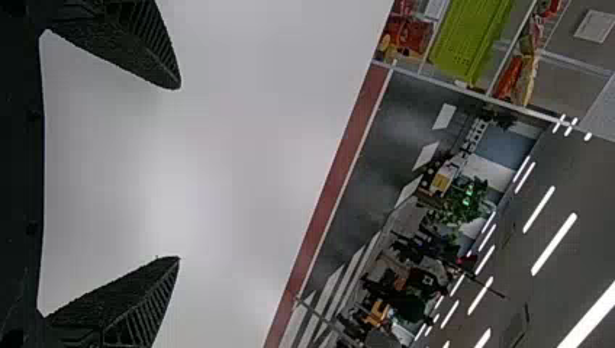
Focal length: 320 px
<question>Which is closer: the point at 306,254, the point at 549,161? Answer in a sentence.</question>
<answer>That would be the point at 306,254.</answer>
<question>Can you tell if the point at 554,257 is closer to the camera than the point at 498,263?</question>
<answer>Yes</answer>
<question>Please determine how far apart the point at 498,263 and the point at 218,319 are. [feet] Tell me briefly.</question>
<answer>About 27.0 ft, straight-line.</answer>
<question>Distance from camera: which is greater, the point at 218,319 or the point at 599,16? Tell me briefly.</question>
<answer>Probably the point at 599,16.</answer>
<question>Estimate depth: the point at 476,297. [feet] Tell me briefly.</question>
<answer>Somewhere near 22.9 ft.</answer>
<question>Work out how far the point at 554,257 is from the point at 549,161. [feet] Tell me briefly.</question>
<answer>Just about 13.6 ft.</answer>
